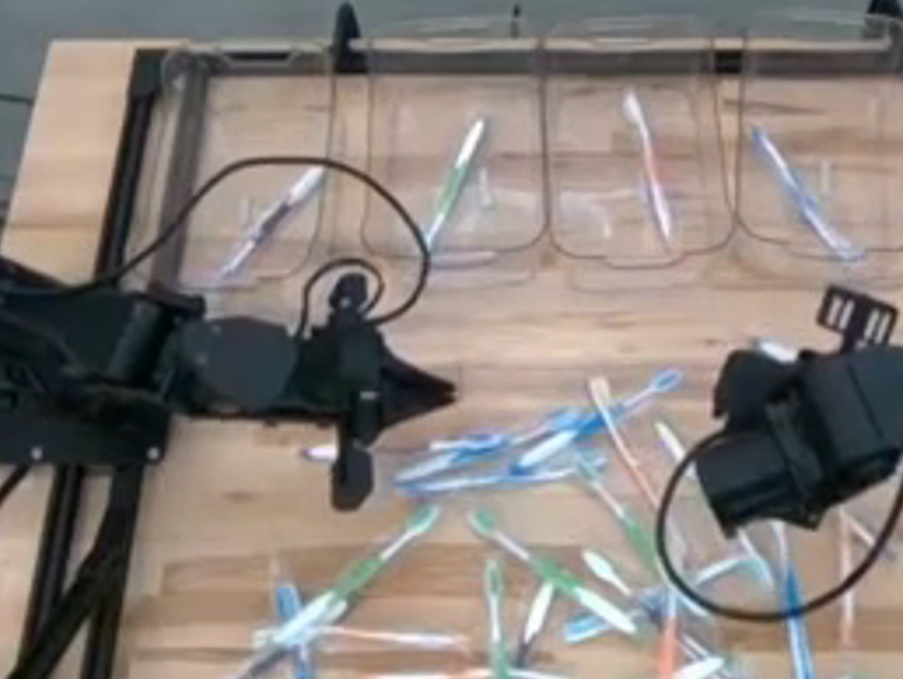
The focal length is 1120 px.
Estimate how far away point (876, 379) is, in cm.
66.2
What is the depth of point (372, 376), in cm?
80.3
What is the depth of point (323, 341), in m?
0.820
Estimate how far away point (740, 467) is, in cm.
71.9
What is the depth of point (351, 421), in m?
0.854
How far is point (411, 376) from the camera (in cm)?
88.8
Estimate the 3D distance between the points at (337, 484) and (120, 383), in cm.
16.9
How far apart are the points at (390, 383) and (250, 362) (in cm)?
17.4
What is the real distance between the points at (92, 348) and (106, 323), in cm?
1.9
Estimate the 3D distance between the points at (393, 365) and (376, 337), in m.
0.064
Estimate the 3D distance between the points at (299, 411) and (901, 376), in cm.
44.0
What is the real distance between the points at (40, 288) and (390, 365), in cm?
25.5
